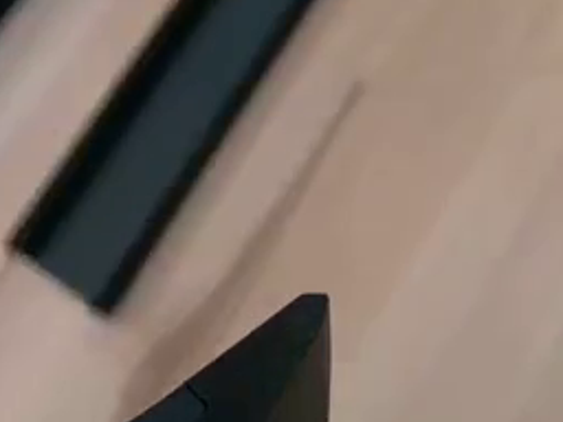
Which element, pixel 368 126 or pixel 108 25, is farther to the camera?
pixel 108 25

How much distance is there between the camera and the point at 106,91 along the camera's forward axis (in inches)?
10.96

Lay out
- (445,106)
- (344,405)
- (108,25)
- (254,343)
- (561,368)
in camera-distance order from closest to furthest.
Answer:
(254,343)
(561,368)
(344,405)
(445,106)
(108,25)

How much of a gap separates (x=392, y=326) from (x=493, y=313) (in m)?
0.03

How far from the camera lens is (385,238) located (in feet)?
0.63

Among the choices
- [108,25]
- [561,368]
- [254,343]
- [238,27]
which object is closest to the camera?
[254,343]

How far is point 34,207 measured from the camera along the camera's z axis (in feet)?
0.86

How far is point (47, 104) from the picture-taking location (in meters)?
0.29

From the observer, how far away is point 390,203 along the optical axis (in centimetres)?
19.7

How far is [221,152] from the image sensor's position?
0.777ft

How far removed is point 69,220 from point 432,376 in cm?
14.1

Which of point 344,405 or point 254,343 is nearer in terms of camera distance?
point 254,343

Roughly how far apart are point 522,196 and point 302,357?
11.6 centimetres

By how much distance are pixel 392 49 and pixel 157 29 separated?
9.5 cm

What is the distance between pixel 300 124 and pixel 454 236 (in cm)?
6.7

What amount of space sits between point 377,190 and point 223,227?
51 millimetres

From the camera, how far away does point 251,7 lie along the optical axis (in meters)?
0.26

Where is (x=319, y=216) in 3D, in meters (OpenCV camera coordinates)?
(0.012, 0.002, 0.207)

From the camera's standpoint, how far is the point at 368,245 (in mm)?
195

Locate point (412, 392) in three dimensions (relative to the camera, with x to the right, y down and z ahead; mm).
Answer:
(32, 44, 172)

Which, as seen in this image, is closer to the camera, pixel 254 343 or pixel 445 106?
pixel 254 343

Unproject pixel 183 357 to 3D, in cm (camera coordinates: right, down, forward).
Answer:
(-2.7, 4.2, 21.0)

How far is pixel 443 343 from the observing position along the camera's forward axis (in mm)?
173
